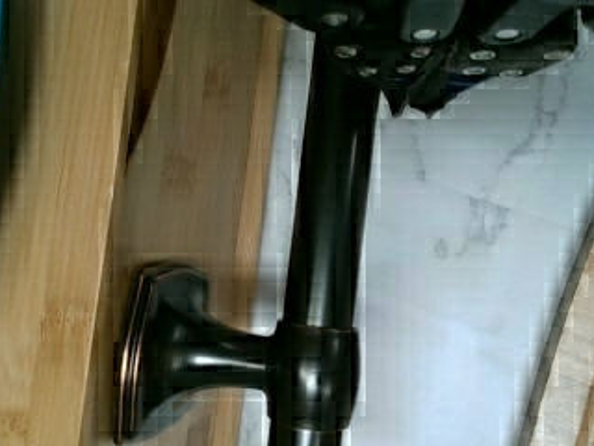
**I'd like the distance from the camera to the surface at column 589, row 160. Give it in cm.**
21.1 cm.

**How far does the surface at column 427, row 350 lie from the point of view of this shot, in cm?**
22.3 cm.

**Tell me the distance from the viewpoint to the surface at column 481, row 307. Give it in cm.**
21.9 cm.

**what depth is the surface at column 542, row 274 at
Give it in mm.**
213 mm.

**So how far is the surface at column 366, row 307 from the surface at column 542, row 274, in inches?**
2.6 in.

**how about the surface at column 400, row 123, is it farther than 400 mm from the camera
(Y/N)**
N.

